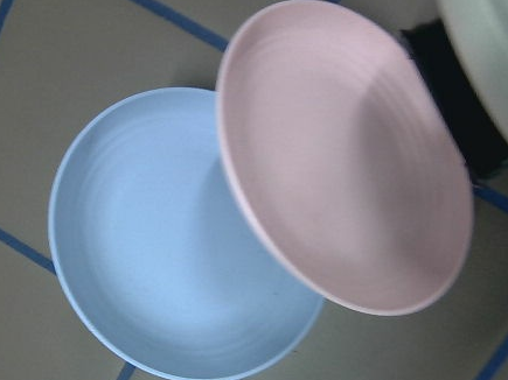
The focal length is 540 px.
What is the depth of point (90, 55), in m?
0.441
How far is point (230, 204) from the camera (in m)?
0.398
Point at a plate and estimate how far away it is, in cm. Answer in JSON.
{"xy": [343, 163], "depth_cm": 34.5}
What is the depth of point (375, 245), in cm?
34.6
